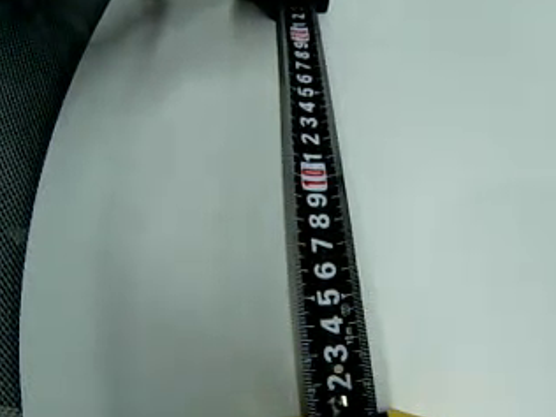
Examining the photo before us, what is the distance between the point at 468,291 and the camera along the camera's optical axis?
0.121 meters

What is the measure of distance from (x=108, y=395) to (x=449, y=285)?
0.150 m

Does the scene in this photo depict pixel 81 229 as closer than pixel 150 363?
No

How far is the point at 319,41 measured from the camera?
184 millimetres

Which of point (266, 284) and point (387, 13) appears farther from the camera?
point (387, 13)

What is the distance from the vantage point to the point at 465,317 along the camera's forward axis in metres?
0.118

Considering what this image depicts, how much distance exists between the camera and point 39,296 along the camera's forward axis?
6.57 inches

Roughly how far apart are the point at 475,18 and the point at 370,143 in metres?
0.113

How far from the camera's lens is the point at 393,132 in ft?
0.508

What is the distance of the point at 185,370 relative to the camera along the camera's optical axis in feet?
0.442

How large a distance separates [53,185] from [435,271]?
20.8 cm

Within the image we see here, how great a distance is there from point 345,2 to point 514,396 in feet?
0.730

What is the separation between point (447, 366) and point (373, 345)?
0.028m

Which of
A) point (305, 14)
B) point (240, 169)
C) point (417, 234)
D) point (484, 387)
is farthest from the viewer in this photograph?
point (305, 14)

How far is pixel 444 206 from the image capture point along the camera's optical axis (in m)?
0.136

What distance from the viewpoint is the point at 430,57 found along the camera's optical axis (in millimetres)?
169

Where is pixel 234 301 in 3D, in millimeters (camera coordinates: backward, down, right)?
(-141, 36, -17)

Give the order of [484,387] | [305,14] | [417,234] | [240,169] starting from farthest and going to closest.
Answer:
[305,14], [240,169], [417,234], [484,387]

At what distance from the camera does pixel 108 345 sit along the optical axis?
14.7 cm

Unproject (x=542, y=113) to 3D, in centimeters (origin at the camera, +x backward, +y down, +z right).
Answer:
(-14.2, -4.9, 12.4)

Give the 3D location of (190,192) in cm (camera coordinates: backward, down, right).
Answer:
(-16.6, -0.7, -4.0)

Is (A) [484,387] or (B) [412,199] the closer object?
(A) [484,387]

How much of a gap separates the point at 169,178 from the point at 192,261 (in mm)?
44
